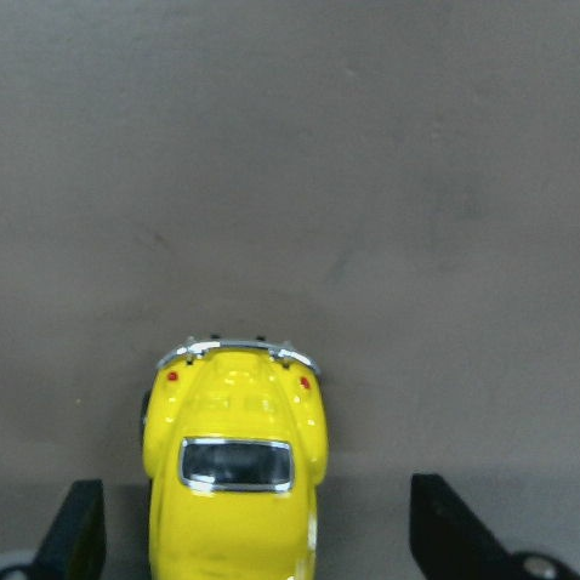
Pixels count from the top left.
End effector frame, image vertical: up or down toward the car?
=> Up
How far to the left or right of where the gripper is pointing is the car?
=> Left 0.7 cm
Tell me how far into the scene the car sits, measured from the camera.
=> 12.6 cm
